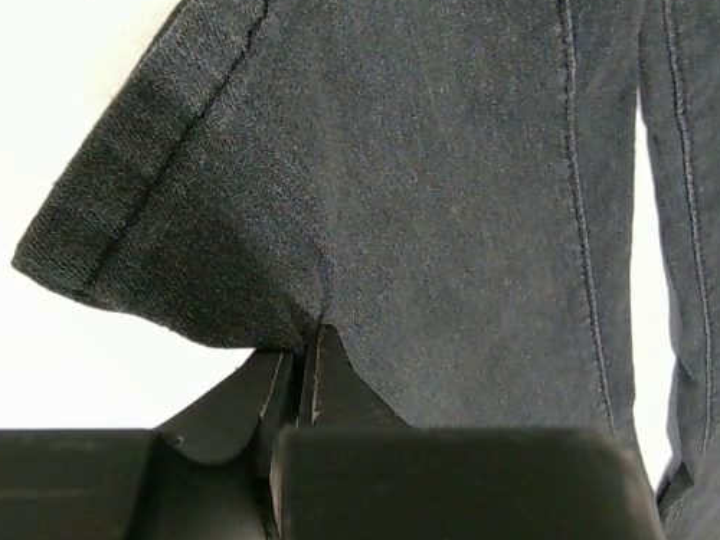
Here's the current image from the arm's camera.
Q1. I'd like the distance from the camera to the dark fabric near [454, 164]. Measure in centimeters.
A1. ~20.2 cm

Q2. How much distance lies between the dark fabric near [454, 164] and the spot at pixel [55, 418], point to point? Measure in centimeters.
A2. ~21.5 cm

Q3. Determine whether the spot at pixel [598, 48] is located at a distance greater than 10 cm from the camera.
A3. yes

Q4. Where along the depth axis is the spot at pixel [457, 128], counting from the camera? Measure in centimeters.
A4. ~19.6 cm

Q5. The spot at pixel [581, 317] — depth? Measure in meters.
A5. ~0.277 m

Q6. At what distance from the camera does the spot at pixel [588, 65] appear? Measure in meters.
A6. ~0.206 m

